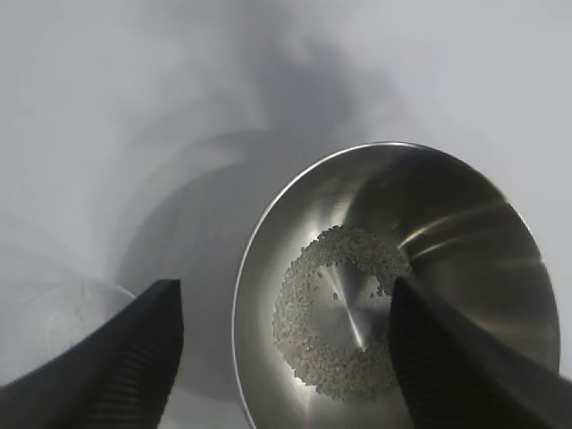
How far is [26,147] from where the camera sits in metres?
0.305

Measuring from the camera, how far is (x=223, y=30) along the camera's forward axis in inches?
14.34

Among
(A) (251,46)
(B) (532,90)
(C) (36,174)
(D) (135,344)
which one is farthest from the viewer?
(B) (532,90)

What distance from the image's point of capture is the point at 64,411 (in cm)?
6.5

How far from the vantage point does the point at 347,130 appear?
0.381m

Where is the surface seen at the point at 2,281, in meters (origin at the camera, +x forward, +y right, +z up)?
(0.287, -0.178, -0.048)

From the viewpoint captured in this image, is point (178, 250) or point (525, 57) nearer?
point (178, 250)

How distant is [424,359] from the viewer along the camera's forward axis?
10.0 centimetres

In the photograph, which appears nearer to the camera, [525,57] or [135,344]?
[135,344]

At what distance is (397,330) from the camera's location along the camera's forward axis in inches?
4.61

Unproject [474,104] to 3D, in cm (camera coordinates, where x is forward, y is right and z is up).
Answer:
(42.7, 16.8, 9.1)

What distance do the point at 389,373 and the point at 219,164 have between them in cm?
19.9

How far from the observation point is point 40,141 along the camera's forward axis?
0.309m

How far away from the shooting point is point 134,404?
0.291 feet

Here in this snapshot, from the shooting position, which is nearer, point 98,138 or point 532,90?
point 98,138

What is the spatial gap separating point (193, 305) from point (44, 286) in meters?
0.094

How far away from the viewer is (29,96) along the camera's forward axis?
1.024 feet

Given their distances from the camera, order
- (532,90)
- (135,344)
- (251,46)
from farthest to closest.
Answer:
(532,90)
(251,46)
(135,344)

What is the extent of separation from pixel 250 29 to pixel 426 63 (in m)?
0.162

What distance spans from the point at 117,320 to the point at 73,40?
295 millimetres

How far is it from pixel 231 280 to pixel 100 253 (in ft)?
0.295

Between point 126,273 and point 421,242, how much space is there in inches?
8.19

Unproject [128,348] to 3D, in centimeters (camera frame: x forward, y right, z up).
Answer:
(8.6, -3.0, -2.7)
